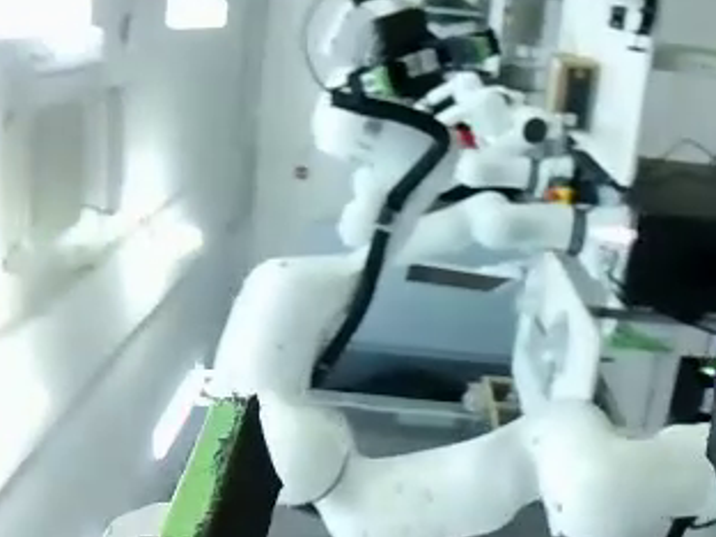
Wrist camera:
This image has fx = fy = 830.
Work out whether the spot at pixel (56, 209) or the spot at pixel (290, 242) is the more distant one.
the spot at pixel (290, 242)
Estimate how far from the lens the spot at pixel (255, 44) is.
4.79m
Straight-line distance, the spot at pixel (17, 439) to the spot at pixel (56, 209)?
0.72m
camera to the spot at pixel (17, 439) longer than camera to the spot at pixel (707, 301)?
yes
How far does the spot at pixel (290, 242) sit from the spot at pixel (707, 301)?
3.57m
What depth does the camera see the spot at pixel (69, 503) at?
2.91m
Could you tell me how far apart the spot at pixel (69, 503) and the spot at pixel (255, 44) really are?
2.91m
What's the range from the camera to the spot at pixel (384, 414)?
4.92m
